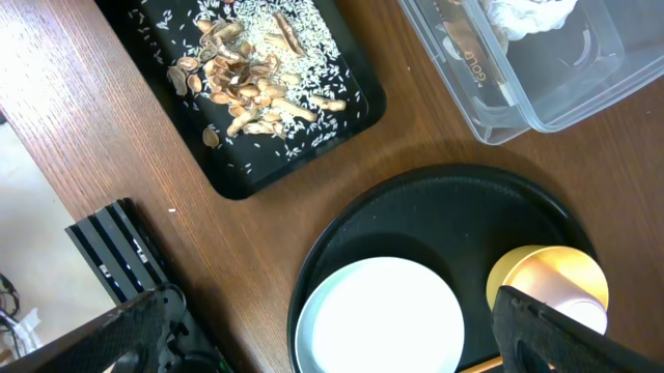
Pointing the fingers straight at the plate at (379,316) calls for a shift of 5.2cm to the right and 22.7cm down.
From the end effector fingertips to the scraps it is 29.6cm.
Along the gripper's pointing direction, the bowl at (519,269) lies ahead of the fingertips by 20.5cm.
In the photo, the bowl is found to the right of the gripper.
The axial distance from the jaws to the round tray at (415,207) is 25.6cm.
The off-center distance of the flat tray at (192,109) from the gripper centerline is 14.3cm to the left.
